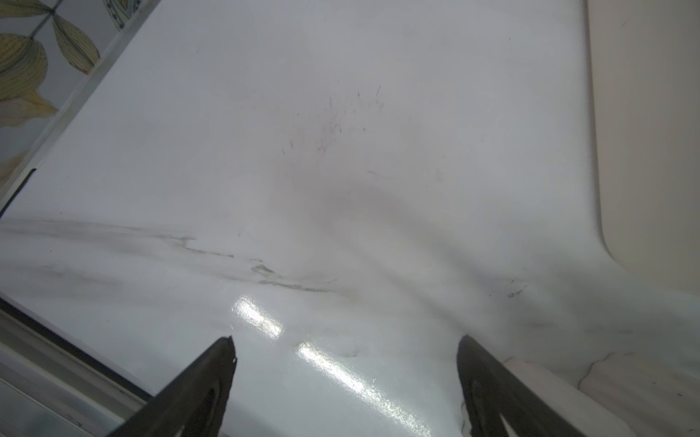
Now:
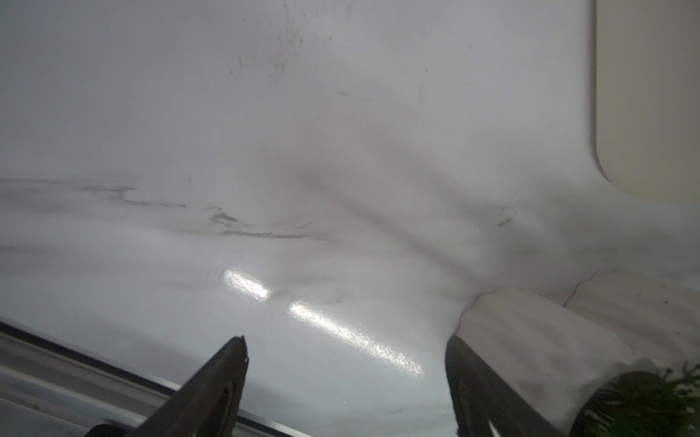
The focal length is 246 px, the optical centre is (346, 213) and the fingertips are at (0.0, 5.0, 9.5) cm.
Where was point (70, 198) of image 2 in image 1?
[145, 243]
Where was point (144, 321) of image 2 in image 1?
[183, 354]
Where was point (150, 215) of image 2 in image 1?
[204, 261]
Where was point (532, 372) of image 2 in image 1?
out of view
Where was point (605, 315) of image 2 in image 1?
[619, 401]
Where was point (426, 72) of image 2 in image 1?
[443, 159]
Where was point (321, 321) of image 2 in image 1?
[337, 373]
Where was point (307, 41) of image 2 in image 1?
[345, 130]
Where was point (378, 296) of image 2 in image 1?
[392, 354]
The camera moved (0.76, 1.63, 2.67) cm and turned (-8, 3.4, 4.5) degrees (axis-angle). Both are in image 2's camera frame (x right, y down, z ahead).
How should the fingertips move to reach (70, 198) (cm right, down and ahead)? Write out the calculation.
In image 1: (145, 243)
Lens distortion: small
Without the rotation = (145, 243) rotated by (8, -3.4, -4.5) degrees = (124, 226)
Shift in x = 124 - 70 = 54 px
Pixels from centre = 124 - 346 = -222 px
Depth = (focal length × move right - pixels from centre × move ahead) / shift = (246 × 0.76 - (-222) × 2.67) / 54 = (186.96 - (-592.74)) / 54 = 779.7 / 54 = 14.4 cm
Right of the camera = (x - centre x) × depth / focal length = (70 - 346) × 14.4 / 246 = -16.2 cm
Down from the camera = (y - centre y) × depth / focal length = (198 - 213) × 14.4 / 246 = -0.9 cm
Offset = (right, down, depth) - fingertips = (-16.2, -0.9, 14.4) - (0.0, 5.0, 9.5) = (-16.2, -5.9, 4.9) cm
Would closing now pinch that exact spot? no
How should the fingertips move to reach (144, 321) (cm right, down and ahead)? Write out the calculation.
In image 1: (183, 354)
Lens distortion: small
Without the rotation = (183, 354) rotated by (8, -3.4, -4.5) degrees = (184, 328)
Shift in x = 184 - 144 = 40 px
Pixels from centre = 184 - 346 = -162 px
Depth = (focal length × move right - pixels from centre × move ahead) / shift = (246 × 0.76 - (-162) × 2.67) / 40 = (186.96 - (-432.54)) / 40 = 619.5 / 40 = 15.5 cm
Right of the camera ≈ -12.8 cm
Down from the camera ≈ 6.4 cm
Offset = (right, down, depth) - fingertips = (-12.8, 6.4, 15.5) - (0.0, 5.0, 9.5) = (-12.8, 1.4, 6.0) cm
Would closing now pinch that exact spot? no
